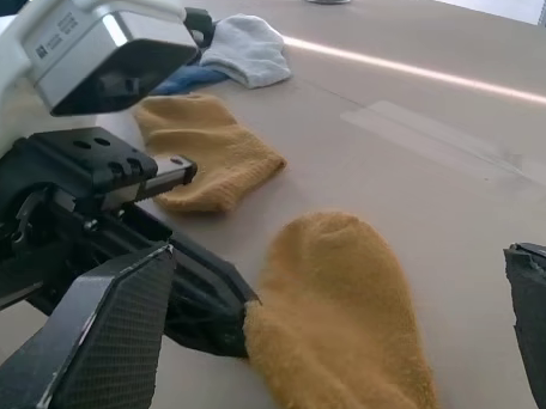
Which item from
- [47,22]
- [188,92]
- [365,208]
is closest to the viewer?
[47,22]

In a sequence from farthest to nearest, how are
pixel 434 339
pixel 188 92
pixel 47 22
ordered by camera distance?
pixel 188 92
pixel 434 339
pixel 47 22

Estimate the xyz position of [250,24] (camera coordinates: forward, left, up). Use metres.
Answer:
(0.542, 0.025, 0.206)

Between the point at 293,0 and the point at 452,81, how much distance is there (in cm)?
35.5

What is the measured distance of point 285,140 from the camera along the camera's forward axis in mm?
365

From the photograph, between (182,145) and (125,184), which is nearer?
(125,184)

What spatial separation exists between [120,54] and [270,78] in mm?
318

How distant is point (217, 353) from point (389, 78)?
1.245 feet

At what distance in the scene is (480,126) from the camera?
0.382 meters

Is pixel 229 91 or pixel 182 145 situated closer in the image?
pixel 182 145

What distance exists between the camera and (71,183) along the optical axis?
0.512 feet

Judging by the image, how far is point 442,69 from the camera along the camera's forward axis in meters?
0.486

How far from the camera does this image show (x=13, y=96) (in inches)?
6.06

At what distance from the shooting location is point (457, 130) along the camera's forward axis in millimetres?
376

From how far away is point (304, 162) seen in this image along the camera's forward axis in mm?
337

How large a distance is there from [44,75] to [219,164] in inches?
7.01

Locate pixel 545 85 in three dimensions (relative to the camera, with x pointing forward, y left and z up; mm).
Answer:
(456, -272, 119)

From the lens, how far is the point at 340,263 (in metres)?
0.225

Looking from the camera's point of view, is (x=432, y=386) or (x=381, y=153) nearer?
(x=432, y=386)

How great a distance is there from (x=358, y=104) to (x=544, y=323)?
0.355 metres

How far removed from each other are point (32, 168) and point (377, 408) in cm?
14.4

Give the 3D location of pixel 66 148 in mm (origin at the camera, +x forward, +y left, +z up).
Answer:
(163, 70, 19)

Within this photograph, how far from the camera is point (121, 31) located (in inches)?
5.45
